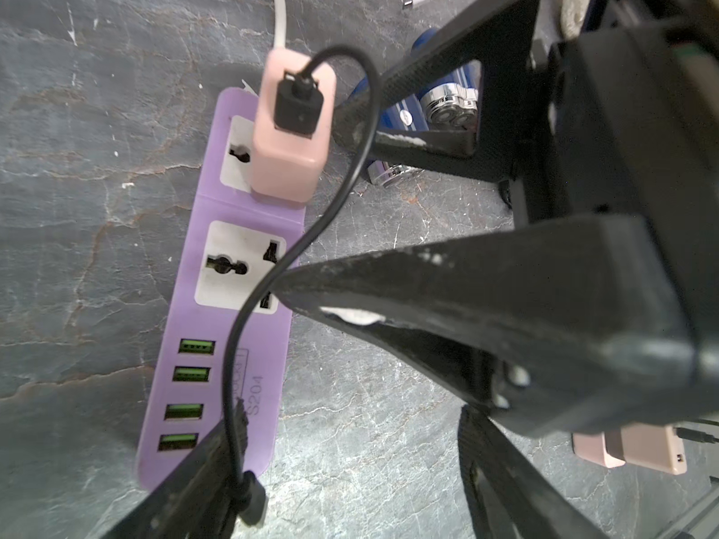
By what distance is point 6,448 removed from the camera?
10.7cm

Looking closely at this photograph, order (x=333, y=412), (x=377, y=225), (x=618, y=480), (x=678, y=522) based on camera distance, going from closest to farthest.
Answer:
(x=333, y=412) < (x=377, y=225) < (x=618, y=480) < (x=678, y=522)

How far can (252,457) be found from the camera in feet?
0.446

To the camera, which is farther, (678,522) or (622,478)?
(678,522)

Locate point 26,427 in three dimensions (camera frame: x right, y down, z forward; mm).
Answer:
(-123, 55, 110)

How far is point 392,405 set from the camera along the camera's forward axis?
0.199 m

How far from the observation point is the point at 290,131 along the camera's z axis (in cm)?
12.0

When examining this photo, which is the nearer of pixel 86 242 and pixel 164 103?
pixel 86 242

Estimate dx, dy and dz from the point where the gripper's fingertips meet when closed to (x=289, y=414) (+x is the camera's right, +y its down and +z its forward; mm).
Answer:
(-35, 25, 65)

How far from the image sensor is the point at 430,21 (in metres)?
0.286

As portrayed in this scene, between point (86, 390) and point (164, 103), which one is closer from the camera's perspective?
point (86, 390)

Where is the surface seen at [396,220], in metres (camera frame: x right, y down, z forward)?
(0.027, -0.034, 0.224)

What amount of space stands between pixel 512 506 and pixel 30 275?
0.579ft

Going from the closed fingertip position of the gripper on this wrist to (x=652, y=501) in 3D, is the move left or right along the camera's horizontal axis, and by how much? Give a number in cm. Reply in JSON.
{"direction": "right", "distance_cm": 35.1}

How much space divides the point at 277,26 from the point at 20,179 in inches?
6.33

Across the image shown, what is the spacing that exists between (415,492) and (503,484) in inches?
6.06

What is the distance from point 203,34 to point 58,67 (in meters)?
0.072

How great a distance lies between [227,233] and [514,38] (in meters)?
0.136

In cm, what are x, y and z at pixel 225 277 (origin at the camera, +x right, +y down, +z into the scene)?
(-6.3, 0.3, 14.0)

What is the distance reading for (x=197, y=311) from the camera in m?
0.134

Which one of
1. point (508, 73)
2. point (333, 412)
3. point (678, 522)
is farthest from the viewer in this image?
point (678, 522)

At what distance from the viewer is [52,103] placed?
0.126 m

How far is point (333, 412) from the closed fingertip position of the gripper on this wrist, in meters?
0.086

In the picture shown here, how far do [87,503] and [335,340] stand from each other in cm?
12.0

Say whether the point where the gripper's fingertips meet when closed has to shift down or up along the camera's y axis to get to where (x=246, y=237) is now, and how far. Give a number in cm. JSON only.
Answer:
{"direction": "up", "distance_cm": 6.2}

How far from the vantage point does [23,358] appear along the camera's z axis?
11.2 cm

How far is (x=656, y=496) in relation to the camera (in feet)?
1.267
